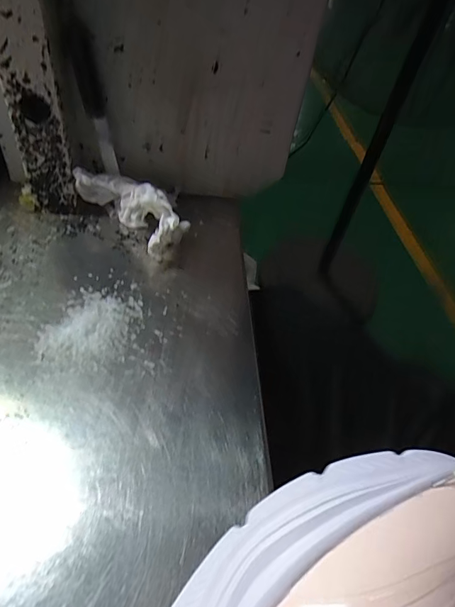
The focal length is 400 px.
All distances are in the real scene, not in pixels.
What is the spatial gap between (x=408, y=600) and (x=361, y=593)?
12mm

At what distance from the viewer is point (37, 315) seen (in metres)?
0.295

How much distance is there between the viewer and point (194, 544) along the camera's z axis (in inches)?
8.37

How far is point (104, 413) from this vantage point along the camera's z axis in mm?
249

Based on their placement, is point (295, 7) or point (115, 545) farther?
point (295, 7)

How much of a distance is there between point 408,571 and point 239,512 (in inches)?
5.16

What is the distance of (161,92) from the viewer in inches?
13.30

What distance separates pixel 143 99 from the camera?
0.341 metres

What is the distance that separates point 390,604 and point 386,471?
1.40 inches

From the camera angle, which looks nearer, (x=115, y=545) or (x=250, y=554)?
(x=250, y=554)

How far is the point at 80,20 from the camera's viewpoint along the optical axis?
0.967ft

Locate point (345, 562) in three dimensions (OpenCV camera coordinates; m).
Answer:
(0.033, 0.073, 0.113)

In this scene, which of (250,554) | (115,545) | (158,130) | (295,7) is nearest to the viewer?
(250,554)

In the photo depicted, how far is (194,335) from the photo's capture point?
0.302m

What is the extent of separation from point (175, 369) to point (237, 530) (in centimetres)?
15.9

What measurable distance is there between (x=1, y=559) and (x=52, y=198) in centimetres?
28.2

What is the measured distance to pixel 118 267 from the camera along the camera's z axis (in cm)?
33.7

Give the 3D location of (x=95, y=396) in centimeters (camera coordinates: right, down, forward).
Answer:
(-8.5, 6.0, 25.6)

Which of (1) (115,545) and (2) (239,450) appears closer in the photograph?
(1) (115,545)

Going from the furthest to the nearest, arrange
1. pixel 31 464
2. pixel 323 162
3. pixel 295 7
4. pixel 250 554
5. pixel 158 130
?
pixel 323 162 → pixel 158 130 → pixel 295 7 → pixel 31 464 → pixel 250 554

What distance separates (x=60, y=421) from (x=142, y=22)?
0.291 m

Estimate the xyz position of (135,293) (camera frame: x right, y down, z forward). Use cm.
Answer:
(-7.4, -0.8, 32.0)

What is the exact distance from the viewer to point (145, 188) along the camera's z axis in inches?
13.74
